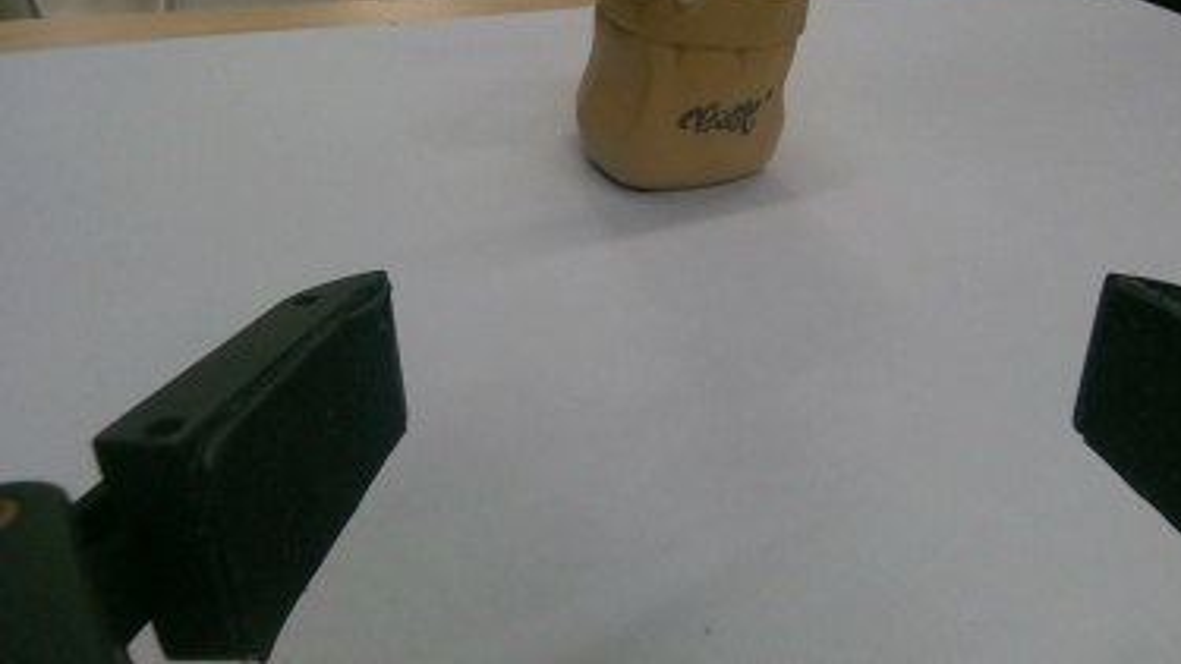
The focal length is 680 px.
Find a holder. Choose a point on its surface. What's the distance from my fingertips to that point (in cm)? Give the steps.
Where the fingertips would meet: at (729, 324), depth ≈ 11.2 cm
Holder: at (694, 64), depth ≈ 23.2 cm
Forward = object depth − fingertip depth = 23.2 − 11.2 = 12.0 cm
Right of the fingertips ≈ 0.0 cm
Down from the fingertips ≈ -8.2 cm
Straight-line distance = √(forward² + right² + down²) = √(12.0² + 0.0² + (-8.2)²) = 14.5 cm
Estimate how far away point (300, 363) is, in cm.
6.9
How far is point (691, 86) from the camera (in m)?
0.237
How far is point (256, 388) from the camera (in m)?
0.064
